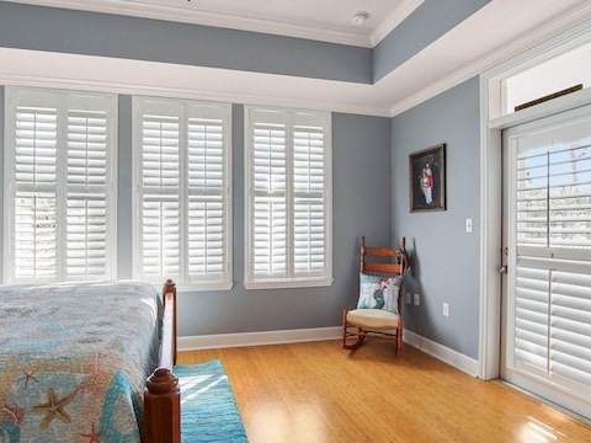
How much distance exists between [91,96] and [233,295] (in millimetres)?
2254

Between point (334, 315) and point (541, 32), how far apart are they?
2911 mm

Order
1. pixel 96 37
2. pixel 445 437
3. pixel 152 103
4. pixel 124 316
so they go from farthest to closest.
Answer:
pixel 152 103
pixel 96 37
pixel 445 437
pixel 124 316

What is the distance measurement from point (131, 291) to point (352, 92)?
8.87 ft

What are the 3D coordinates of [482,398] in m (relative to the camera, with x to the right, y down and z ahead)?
(1.30, 1.24, 2.70)

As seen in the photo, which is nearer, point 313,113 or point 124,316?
point 124,316

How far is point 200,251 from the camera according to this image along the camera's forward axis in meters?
3.49

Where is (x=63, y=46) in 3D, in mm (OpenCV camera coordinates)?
(-1724, -1301, 2618)

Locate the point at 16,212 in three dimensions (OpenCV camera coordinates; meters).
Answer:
(-2.40, -0.08, 3.01)

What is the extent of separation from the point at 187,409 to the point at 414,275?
2.48m

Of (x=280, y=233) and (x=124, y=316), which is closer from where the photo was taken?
(x=124, y=316)

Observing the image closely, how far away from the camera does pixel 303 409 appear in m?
2.44

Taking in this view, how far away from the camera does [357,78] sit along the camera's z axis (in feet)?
11.2

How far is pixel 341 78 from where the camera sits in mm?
3363

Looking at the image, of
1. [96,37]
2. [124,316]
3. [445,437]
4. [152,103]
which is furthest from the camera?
[152,103]

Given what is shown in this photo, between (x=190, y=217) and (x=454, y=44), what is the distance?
2.56 m

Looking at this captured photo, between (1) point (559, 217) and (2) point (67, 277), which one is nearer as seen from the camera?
(1) point (559, 217)

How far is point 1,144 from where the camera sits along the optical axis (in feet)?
9.75

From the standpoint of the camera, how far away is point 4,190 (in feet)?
9.75

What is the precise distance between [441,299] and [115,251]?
9.80 ft

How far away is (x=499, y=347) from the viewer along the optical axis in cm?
303

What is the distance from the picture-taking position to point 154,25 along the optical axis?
2.83 metres

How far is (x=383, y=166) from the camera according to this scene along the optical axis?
4175 mm
